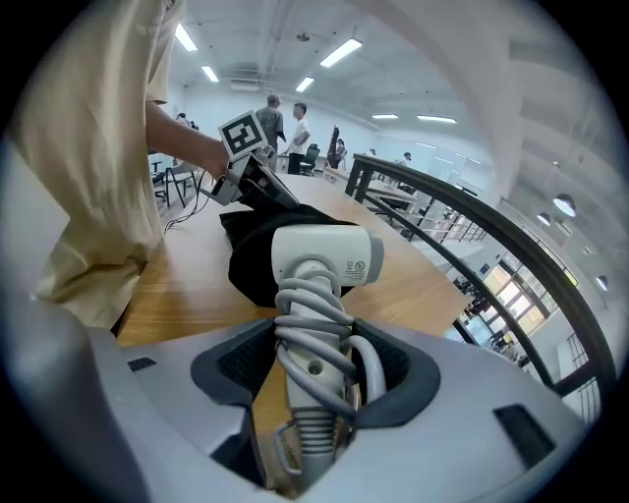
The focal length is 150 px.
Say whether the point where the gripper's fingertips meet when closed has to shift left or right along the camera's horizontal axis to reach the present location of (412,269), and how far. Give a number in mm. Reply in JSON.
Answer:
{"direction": "right", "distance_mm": 295}

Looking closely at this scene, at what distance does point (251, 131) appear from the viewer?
0.181 metres

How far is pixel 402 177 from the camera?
2.007ft

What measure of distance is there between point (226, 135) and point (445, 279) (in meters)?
0.658

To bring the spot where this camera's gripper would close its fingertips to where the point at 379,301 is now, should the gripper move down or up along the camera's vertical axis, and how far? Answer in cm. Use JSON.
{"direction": "down", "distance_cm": 5.3}

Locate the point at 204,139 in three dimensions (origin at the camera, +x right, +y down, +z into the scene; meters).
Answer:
(-0.194, -0.195, 0.194)

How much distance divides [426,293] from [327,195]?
2.115 feet

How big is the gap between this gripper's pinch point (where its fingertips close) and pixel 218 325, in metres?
0.153

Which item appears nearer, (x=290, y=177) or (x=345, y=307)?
(x=345, y=307)

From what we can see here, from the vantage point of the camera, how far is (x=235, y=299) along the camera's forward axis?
0.701ft

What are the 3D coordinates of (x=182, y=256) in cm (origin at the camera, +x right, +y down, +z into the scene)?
(-26.9, 1.8, 24.7)

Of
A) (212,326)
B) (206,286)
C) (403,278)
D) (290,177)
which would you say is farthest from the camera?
(290,177)

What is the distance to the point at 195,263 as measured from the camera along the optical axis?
24.4 centimetres

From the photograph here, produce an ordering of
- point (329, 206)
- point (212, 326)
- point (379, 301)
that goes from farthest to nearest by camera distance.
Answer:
point (329, 206) → point (379, 301) → point (212, 326)

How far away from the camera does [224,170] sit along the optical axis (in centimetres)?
21.9

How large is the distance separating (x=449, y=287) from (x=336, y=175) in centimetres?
164.8

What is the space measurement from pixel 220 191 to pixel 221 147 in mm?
80

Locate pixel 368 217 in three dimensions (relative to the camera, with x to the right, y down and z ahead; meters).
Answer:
(0.242, -0.135, 0.633)

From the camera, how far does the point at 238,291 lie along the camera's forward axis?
22.7cm

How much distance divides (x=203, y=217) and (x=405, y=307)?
0.561 meters

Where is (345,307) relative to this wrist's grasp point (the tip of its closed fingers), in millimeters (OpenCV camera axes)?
(63, 51, 142)

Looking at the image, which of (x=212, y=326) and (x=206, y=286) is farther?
(x=206, y=286)

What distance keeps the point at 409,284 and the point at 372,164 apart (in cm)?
74.6

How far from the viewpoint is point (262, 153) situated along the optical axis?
0.223 meters

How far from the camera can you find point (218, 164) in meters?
0.215

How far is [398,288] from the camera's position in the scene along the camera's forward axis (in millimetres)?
313
